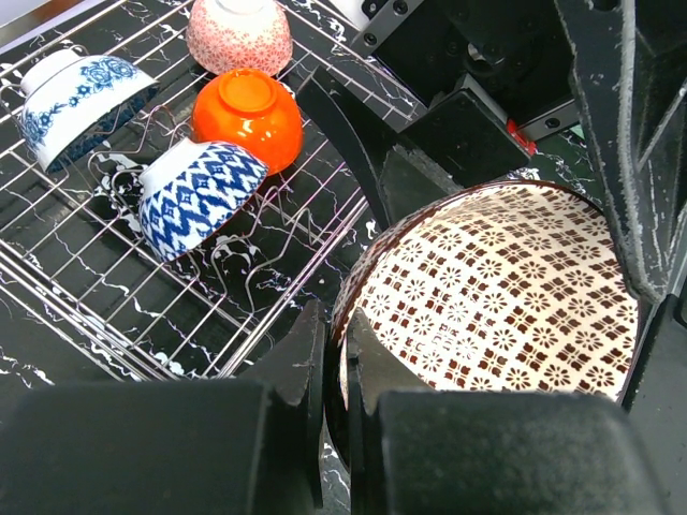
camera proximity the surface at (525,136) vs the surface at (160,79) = the surface at (525,136)
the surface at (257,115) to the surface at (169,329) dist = 20 cm
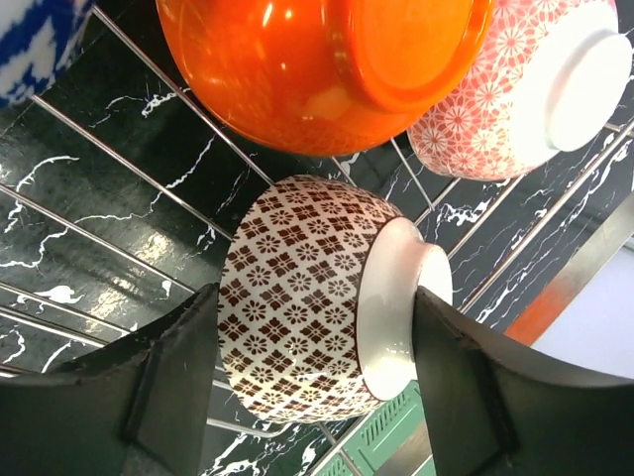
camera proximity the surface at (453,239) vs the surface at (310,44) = the surface at (310,44)
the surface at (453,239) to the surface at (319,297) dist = 22 cm
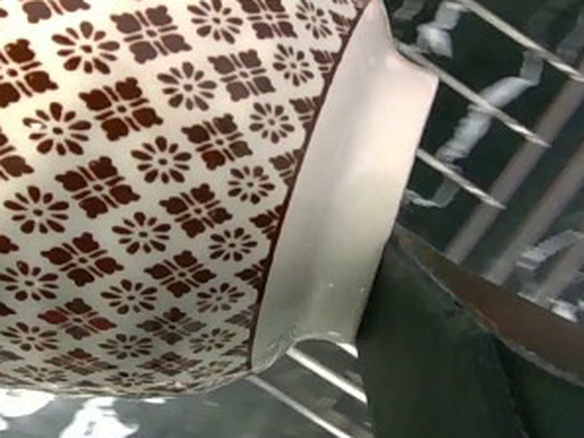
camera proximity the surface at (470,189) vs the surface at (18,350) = the surface at (18,350)
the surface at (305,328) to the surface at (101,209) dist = 5 cm
